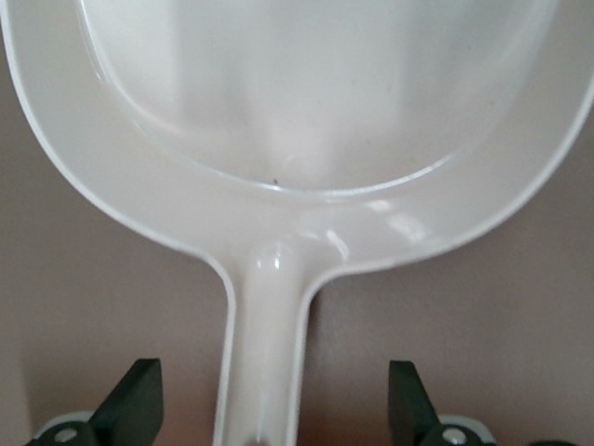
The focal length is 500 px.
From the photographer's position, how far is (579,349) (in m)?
0.253

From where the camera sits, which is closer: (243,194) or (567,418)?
(243,194)

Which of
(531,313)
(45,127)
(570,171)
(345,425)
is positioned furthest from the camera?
(345,425)

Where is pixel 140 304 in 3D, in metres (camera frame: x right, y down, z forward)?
(-0.083, 0.043, 0.267)

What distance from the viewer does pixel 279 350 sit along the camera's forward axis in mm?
234

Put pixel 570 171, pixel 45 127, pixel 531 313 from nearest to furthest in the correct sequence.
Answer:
pixel 45 127 < pixel 570 171 < pixel 531 313

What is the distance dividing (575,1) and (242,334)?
20.2cm

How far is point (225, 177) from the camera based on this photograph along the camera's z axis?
0.775 feet

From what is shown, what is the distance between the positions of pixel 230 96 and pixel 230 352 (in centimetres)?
11.9

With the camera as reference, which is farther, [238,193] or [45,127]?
[238,193]

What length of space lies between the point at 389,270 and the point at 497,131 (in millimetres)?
83

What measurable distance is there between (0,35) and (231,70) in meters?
0.111

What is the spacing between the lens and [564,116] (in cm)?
20.7

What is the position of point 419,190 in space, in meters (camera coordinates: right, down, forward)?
(0.056, -0.015, 0.229)

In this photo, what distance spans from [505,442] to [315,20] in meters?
0.240

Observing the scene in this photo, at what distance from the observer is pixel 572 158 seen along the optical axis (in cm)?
22.5

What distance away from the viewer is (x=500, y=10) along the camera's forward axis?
0.679ft

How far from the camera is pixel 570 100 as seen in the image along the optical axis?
0.206m

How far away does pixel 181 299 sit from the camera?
26.4cm

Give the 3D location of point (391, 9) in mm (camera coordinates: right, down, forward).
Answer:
(41, -91, 210)

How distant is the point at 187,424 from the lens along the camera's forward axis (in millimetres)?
286

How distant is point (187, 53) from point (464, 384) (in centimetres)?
21.6

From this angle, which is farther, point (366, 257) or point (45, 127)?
point (366, 257)
